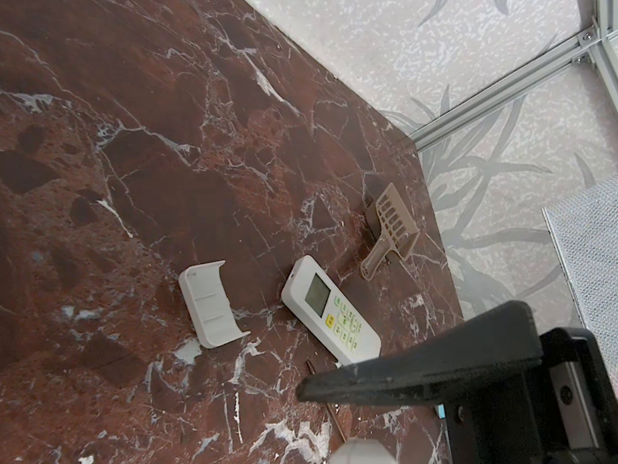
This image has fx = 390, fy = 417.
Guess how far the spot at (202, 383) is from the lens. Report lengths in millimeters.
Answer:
268
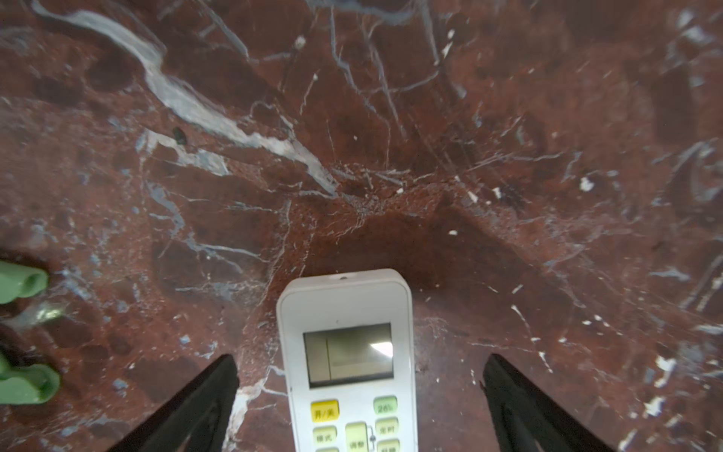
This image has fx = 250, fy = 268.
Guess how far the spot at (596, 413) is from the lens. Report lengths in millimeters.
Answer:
137
